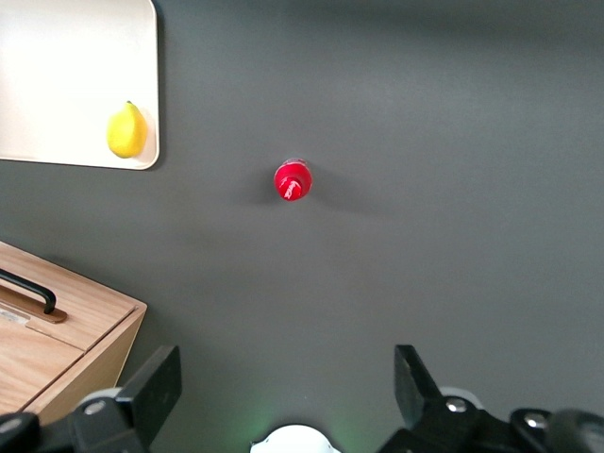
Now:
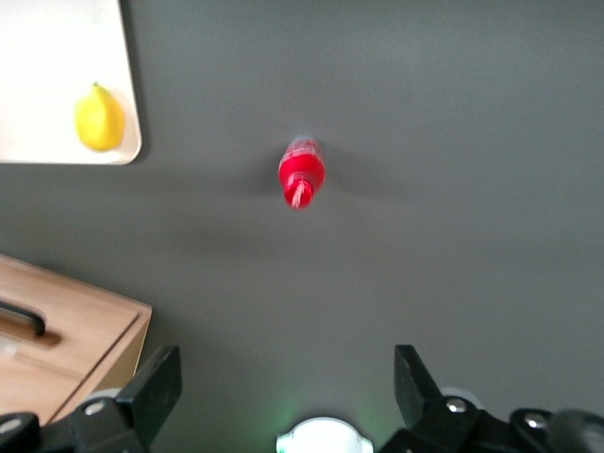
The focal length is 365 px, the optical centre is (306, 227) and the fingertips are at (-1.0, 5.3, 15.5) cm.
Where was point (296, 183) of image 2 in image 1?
[289, 181]
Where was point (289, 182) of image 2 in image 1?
[282, 182]
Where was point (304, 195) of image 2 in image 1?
[295, 189]
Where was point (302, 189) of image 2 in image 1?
[293, 184]
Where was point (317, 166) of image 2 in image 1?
[306, 174]
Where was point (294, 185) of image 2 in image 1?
[287, 183]
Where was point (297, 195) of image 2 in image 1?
[289, 191]
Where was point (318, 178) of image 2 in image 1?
[306, 183]
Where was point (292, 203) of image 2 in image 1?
[284, 196]
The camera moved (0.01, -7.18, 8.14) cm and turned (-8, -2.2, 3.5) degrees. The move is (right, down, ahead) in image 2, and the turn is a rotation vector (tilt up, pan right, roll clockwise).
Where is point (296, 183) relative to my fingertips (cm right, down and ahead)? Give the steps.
Match in image 1: (289, 181)
Lens distortion: small
Corrected for the turn = (289, 181) rotated by (8, 2.2, -3.5) degrees = (298, 129)
Disparity in y = 129 - 183 = -54 px
Pixels from centre = 129 - 227 = -98 px
Depth = (focal length * move down - pixels from centre * move ahead) / disparity = (365 * (-7.18) - (-98) * 8.14) / (-54) = (-2620.7 - (-797.72)) / (-54) = -1822.98 / (-54) = 33.8 cm
Right of the camera = (x - centre x) * depth / focal length = (296 - 306) * 33.8 / 365 = -0.9 cm
Down from the camera = (y - centre y) * depth / focal length = (183 - 227) * 33.8 / 365 = -4.1 cm
Offset = (right, down, depth) - fingertips = (-0.9, -4.1, 33.8) - (-1.0, 5.3, 15.5) = (0.1, -9.4, 18.3) cm
Between the fingers? no
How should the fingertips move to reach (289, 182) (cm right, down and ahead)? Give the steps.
Match in image 1: (282, 182)
Lens distortion: small
Corrected for the turn = (282, 182) rotated by (8, 2.2, -3.5) degrees = (291, 130)
Disparity in y = 130 - 182 = -52 px
Pixels from centre = 130 - 227 = -97 px
Depth = (focal length * move down - pixels from centre * move ahead) / disparity = (365 * (-7.18) - (-97) * 8.14) / (-52) = (-2620.7 - (-789.58)) / (-52) = -1831.12 / (-52) = 35.2 cm
Right of the camera = (x - centre x) * depth / focal length = (289 - 306) * 35.2 / 365 = -1.6 cm
Down from the camera = (y - centre y) * depth / focal length = (182 - 227) * 35.2 / 365 = -4.3 cm
Offset = (right, down, depth) - fingertips = (-1.6, -4.3, 35.2) - (-1.0, 5.3, 15.5) = (-0.6, -9.6, 19.7) cm
Between the fingers? no
